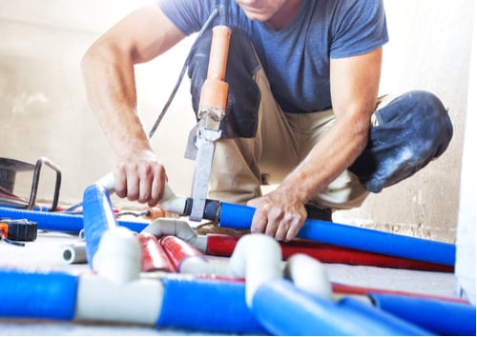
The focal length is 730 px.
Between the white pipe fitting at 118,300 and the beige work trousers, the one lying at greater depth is the beige work trousers.
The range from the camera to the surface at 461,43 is 1.59 m.
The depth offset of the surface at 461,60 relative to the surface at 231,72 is 0.22 m.
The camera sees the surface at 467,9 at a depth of 1.57 m.
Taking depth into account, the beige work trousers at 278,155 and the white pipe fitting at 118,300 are 0.87 m apart.
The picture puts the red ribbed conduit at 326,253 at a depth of 1.17 m.
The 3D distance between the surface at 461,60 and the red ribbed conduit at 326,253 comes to 0.65 m.
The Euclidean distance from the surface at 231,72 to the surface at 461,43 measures 0.56 m.
